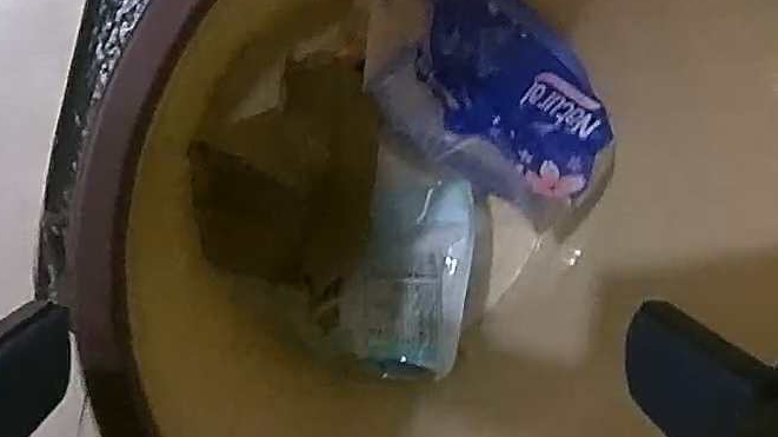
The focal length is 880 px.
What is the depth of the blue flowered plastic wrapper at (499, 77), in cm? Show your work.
Real size ≈ 8.5 cm
Opposite edges: (439, 174), (540, 13)
Size in the image = √((540 − 439)² + (174 − 13)²) = 190 px
Distance from the camera = focal length × real size / size in the image = 880 × 8.5 / 190 = 39.4 cm
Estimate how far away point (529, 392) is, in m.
0.372
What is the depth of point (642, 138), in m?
0.376
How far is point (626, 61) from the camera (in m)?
0.366
